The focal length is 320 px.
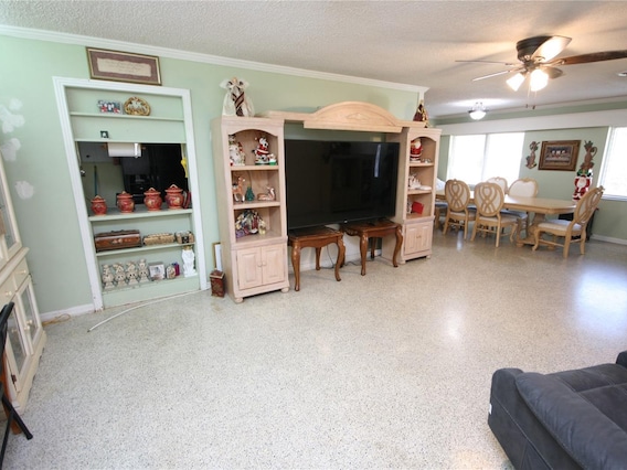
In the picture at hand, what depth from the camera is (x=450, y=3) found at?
6.24 ft

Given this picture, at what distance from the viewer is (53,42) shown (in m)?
2.52

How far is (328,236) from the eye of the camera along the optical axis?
3.46 metres

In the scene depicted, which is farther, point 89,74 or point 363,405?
point 89,74

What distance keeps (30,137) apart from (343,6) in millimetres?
2568

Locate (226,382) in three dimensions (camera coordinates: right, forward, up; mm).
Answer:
(-555, 2072, -951)

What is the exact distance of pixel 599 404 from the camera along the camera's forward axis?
4.34 feet

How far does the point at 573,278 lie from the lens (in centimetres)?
365

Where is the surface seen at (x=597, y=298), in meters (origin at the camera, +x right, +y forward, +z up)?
(2.89, 3.13, -0.65)

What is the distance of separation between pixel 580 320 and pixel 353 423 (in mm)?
2367

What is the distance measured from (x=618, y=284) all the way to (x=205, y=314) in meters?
4.48

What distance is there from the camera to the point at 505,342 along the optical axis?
7.94ft

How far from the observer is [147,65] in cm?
283

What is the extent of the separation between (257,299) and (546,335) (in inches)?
101

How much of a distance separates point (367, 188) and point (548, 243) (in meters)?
3.10

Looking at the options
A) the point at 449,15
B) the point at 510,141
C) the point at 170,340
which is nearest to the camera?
the point at 449,15

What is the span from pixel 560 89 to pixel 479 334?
12.9ft

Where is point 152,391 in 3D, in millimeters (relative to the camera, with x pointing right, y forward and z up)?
(-992, 2008, -969)

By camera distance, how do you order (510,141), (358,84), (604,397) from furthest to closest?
(510,141)
(358,84)
(604,397)

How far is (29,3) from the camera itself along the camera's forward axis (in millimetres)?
2006

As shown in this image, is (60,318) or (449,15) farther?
(60,318)

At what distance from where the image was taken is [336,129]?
351cm

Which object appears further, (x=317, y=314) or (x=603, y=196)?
(x=603, y=196)
